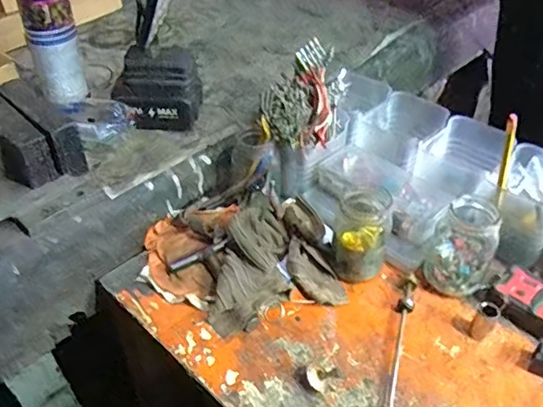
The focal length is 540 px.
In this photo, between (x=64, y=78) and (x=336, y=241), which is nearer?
(x=336, y=241)

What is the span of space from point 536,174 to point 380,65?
0.33 m

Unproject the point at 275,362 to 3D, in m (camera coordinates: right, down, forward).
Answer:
(0.003, 0.163, 0.553)

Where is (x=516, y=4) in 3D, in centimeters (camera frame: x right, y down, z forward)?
(38.8, -31.7, 91.2)

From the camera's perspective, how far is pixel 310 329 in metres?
0.58

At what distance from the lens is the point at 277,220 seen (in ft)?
2.16

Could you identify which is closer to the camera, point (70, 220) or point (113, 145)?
point (70, 220)

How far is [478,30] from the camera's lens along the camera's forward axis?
3.558 ft

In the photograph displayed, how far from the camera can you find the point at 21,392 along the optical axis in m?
0.63

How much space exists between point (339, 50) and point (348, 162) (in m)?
0.29

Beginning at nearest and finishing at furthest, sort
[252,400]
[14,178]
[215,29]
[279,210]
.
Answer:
[252,400] < [14,178] < [279,210] < [215,29]

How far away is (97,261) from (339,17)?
2.222ft

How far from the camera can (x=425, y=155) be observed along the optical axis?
2.322ft

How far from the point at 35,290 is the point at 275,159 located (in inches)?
12.75

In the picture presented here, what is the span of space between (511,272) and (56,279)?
506 mm

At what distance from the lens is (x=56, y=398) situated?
27.24 inches

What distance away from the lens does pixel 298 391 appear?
52.8 centimetres

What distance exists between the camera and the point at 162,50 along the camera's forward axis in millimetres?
700

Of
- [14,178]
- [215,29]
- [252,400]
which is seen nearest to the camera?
[252,400]

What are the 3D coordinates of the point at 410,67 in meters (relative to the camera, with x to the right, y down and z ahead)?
(0.237, -0.233, 0.967)

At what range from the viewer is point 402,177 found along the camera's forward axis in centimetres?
71.4

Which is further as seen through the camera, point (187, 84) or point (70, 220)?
point (187, 84)

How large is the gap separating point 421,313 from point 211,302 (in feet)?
0.75
